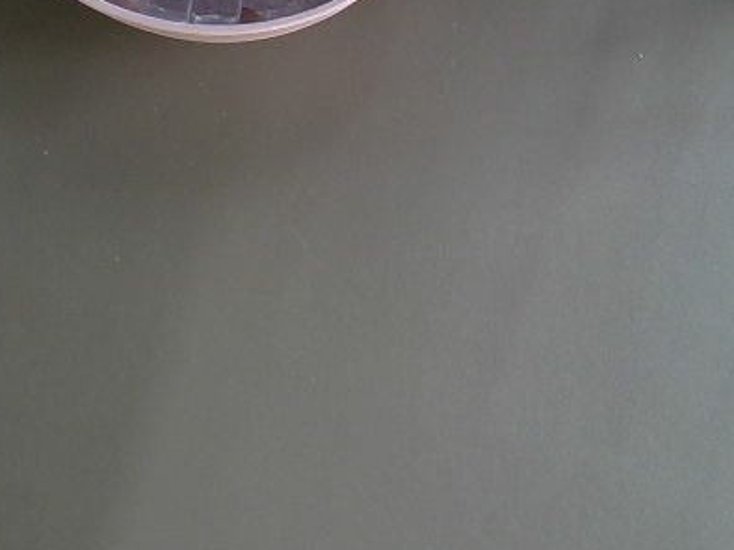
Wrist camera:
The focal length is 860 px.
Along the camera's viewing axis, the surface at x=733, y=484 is 0.415 m out.
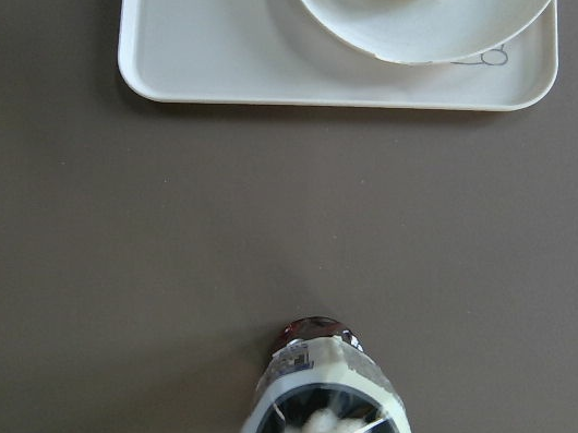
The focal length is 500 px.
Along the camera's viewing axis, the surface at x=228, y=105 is 0.365 m out.
